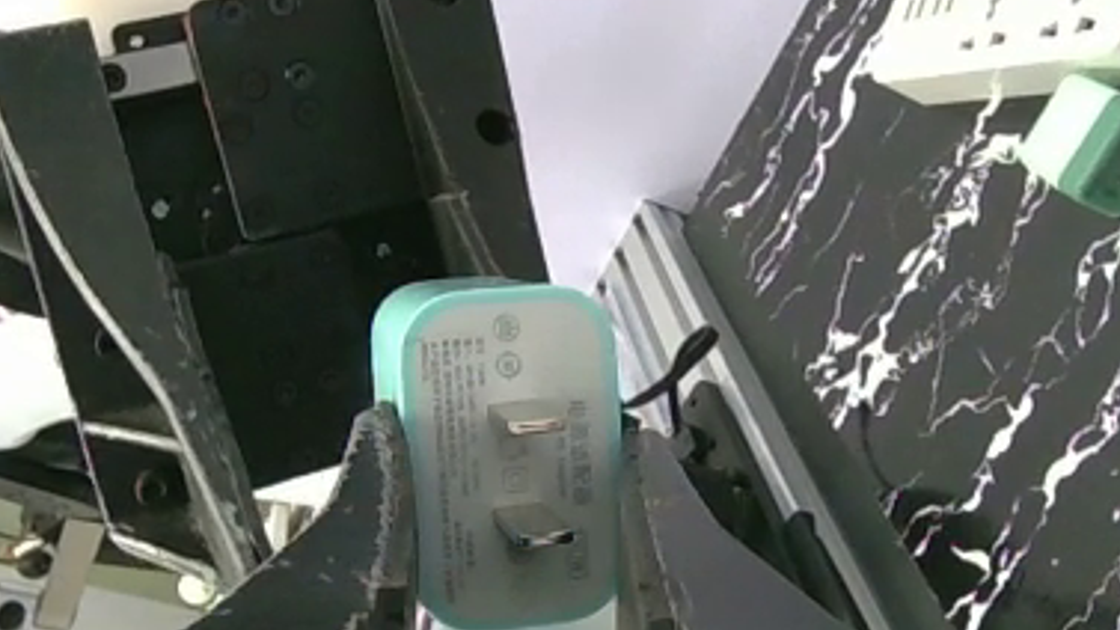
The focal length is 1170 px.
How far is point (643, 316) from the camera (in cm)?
79.7
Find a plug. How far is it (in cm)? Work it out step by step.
Location: (497, 450)
Edges: (493, 284), (531, 624)
Apparent span = sqrt((531 - 493)^2 + (624 - 284)^2) = 342 px
Real span ≈ 4.1 cm
Distance from the camera = focal length * real span / apparent span = 1170 * 4.1 / 342 = 14.0 cm
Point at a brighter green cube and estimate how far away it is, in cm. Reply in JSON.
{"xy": [1103, 138], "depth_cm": 42.2}
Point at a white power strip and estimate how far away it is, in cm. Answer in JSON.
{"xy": [1044, 16], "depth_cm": 46.4}
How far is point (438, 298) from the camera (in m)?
0.140
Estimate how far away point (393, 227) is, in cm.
24.4
